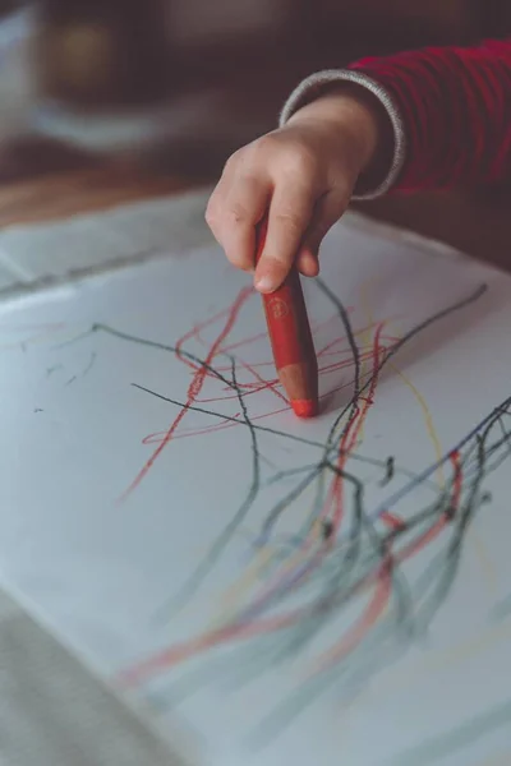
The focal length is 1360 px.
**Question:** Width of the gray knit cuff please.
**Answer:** Approximately 48 mm.

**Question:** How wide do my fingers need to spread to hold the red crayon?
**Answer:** Approximately 13 mm.

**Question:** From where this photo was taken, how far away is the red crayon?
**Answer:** Approximately 433 mm.

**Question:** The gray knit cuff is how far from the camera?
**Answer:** Approximately 514 mm.

